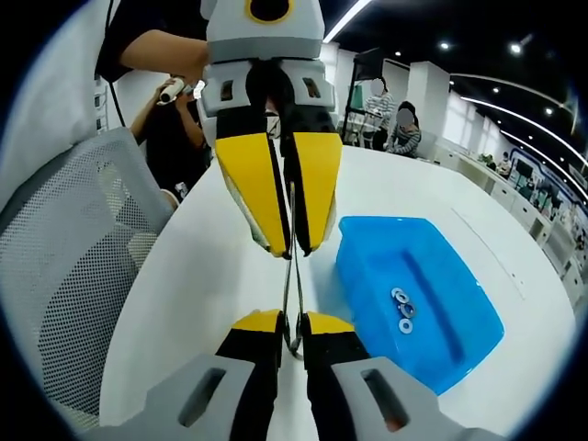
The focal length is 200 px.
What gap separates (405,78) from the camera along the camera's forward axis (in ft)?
9.942

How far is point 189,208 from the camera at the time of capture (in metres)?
0.259

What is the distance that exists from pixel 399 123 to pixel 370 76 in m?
0.619

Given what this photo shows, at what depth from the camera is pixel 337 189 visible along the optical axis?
0.350 metres

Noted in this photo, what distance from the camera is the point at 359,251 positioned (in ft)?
0.474

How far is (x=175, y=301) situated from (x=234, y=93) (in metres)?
0.167

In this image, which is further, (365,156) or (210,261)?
(365,156)

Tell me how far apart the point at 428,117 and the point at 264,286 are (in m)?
4.443

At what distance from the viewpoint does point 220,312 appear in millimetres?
140

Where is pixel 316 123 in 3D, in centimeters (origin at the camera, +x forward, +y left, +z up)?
(7.8, -0.9, 4.5)

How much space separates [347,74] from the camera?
10.561ft

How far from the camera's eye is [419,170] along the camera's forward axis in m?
0.587

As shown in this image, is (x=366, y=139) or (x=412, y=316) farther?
(x=366, y=139)

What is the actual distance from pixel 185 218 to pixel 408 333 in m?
0.292

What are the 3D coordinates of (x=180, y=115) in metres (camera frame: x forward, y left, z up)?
(0.700, 0.550, 0.520)

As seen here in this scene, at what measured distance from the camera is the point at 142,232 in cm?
20.6

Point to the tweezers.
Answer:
[292,276]

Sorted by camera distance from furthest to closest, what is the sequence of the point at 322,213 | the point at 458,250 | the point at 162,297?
the point at 458,250 → the point at 162,297 → the point at 322,213
